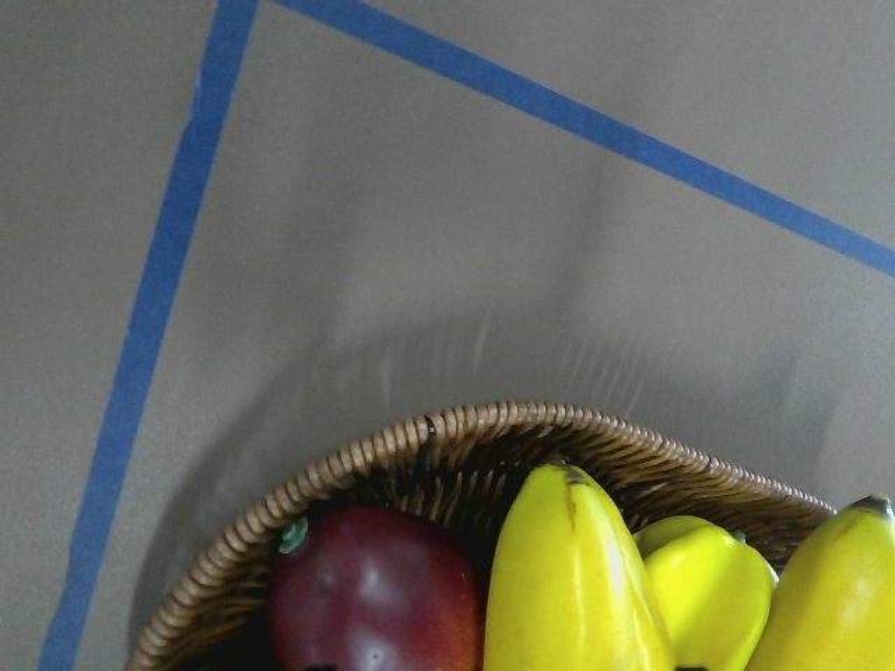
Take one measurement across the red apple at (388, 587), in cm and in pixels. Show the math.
Physical size ≈ 6.0 cm
Edges: (271, 587), (480, 587)
Size in the image = 480 − 271 = 209 px
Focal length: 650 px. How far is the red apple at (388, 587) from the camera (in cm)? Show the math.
Depth = focal length × physical size / size in the image = 650 × 6.0 / 209 = 18.7 cm
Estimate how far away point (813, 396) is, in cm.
29.5
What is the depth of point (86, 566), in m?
0.206
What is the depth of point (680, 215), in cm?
24.8
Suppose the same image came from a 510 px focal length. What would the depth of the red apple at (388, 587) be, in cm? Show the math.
Depth = focal length × physical size / size in the image = 510 × 6.0 / 209 = 14.6 cm
